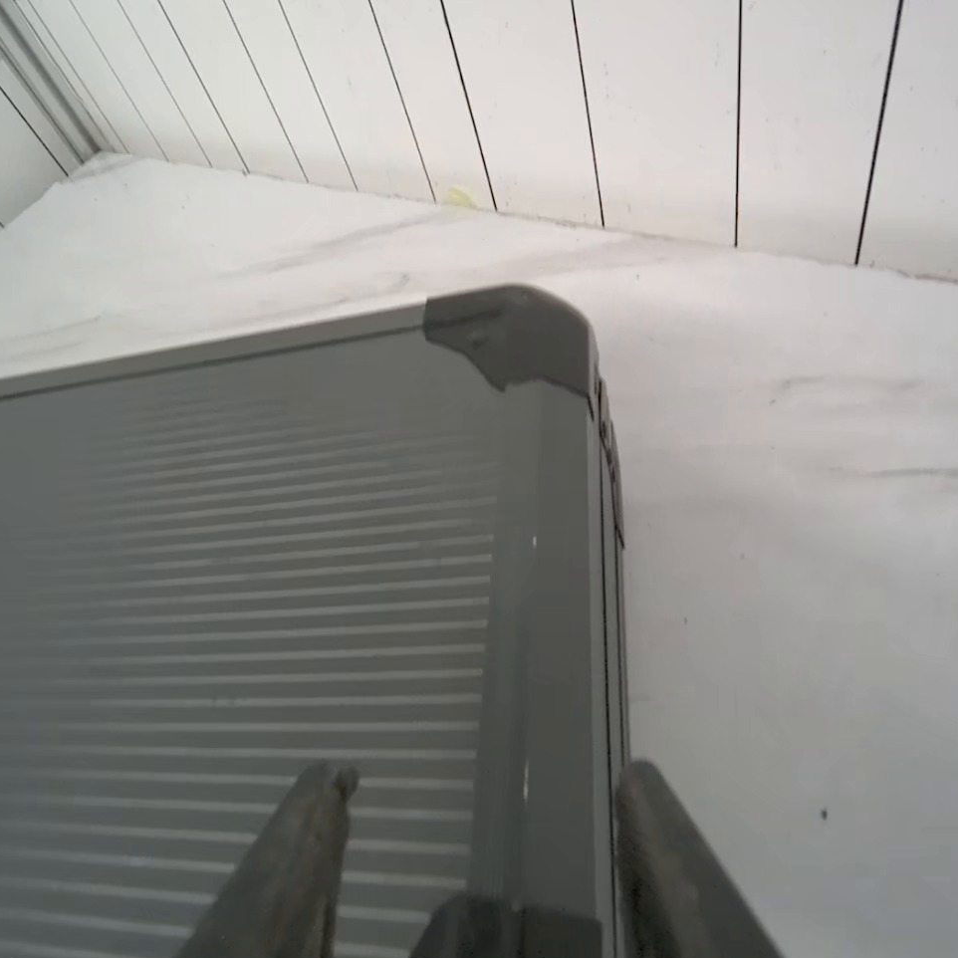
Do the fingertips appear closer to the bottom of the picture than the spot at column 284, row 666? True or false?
true
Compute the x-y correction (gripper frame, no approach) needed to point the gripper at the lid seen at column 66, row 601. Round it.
left: 13 centimeters / down: 5 centimeters
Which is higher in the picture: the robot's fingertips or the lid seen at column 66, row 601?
the lid seen at column 66, row 601
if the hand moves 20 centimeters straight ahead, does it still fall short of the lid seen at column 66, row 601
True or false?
false
